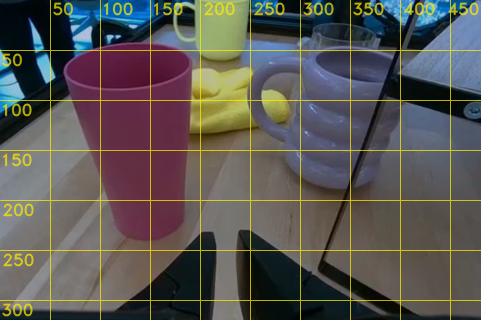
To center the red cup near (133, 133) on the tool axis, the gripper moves 4.7 cm left and 1.7 cm up.
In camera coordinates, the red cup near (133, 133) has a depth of 19.8 cm.
